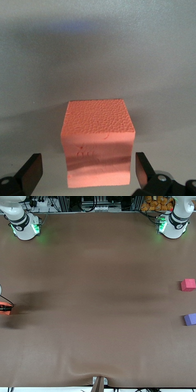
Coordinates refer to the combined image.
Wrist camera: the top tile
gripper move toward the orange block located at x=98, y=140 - right: 1 cm, up: 3 cm and back: 4 cm
